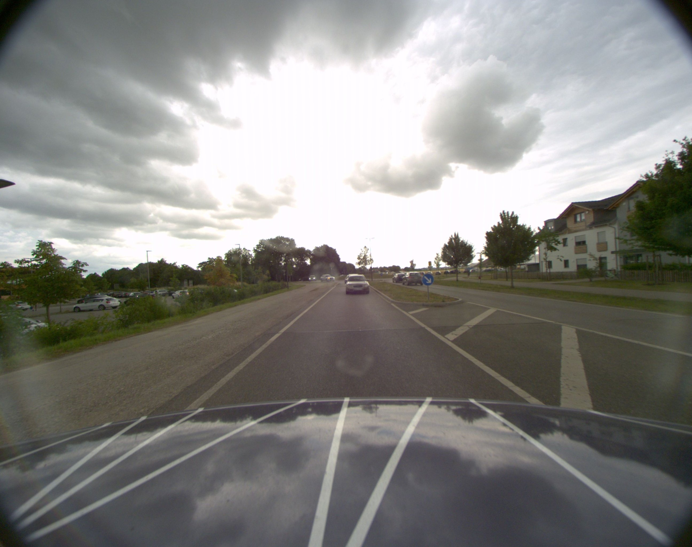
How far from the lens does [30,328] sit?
768 centimetres

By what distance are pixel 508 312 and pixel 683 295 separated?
13.7 metres

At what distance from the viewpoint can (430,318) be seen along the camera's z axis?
846 cm

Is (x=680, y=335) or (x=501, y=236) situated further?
(x=501, y=236)

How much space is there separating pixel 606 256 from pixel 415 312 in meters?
31.8

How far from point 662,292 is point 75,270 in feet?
106

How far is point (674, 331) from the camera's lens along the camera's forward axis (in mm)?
5941

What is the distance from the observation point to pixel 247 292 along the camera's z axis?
77.4 feet

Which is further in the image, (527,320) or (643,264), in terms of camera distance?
(643,264)

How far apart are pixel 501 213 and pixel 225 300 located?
26131 millimetres

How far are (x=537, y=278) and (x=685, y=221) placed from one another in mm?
26840

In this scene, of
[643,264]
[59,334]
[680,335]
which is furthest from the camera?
[643,264]

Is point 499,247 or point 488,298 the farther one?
point 499,247

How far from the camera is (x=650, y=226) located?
1032 centimetres

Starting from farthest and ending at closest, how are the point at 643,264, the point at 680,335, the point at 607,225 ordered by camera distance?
the point at 607,225 > the point at 643,264 > the point at 680,335

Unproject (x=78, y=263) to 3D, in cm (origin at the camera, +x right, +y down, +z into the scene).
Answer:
(-1221, -58, 1105)

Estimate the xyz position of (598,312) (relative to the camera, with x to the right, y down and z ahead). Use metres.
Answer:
(8.89, 1.28, 8.61)

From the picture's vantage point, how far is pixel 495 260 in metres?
21.7

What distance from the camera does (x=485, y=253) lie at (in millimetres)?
22530

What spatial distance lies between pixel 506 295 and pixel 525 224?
35.8 feet

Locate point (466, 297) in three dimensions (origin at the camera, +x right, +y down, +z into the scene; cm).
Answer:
(715, 128, 1464)

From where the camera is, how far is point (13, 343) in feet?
24.1

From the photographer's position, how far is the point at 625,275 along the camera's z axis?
72.0 ft
